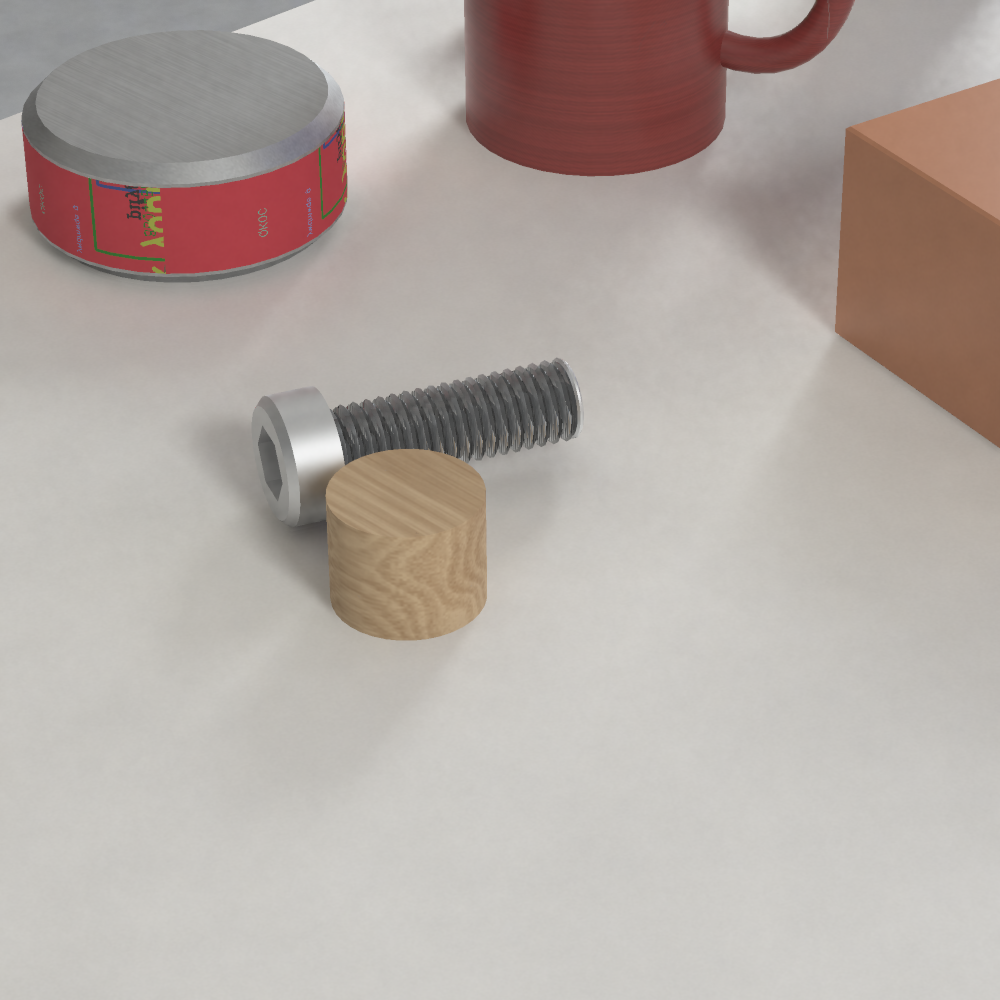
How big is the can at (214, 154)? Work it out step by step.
True size ≈ 8.4 cm
Endpoints: (25, 162), (345, 149)
Size in the image = √((345 - 25)² + (162 - 149)²) = 320 px
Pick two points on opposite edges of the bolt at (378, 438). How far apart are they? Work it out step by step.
True size ≈ 7.7 cm
Endpoints: (257, 466), (580, 393)
Size in the image = √((580 - 257)² + (466 - 393)²) = 331 px
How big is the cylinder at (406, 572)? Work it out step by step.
True size ≈ 4.4 cm
Endpoints: (404, 449), (408, 640)
Size in the image = √((408 - 404)² + (640 - 449)²) = 191 px
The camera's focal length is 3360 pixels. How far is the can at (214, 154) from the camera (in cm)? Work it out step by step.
Distance = focal length × true size / size in the image = 3360 × 8.4 / 320 = 88.2 cm
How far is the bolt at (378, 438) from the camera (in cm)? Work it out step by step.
Distance = focal length × true size / size in the image = 3360 × 7.7 / 331 = 78.2 cm
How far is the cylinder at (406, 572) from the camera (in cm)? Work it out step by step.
Distance = focal length × true size / size in the image = 3360 × 4.4 / 191 = 77.4 cm
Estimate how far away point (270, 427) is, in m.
0.765
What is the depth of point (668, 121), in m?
0.916
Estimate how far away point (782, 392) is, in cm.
82.5
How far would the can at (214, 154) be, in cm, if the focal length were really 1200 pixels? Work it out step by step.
Distance = focal length × true size / size in the image = 1200 × 8.4 / 320 = 31.5 cm
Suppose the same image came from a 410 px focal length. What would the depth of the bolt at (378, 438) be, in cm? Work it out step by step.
Distance = focal length × true size / size in the image = 410 × 7.7 / 331 = 9.5 cm
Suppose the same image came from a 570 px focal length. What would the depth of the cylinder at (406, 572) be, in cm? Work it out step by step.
Distance = focal length × true size / size in the image = 570 × 4.4 / 191 = 13.1 cm
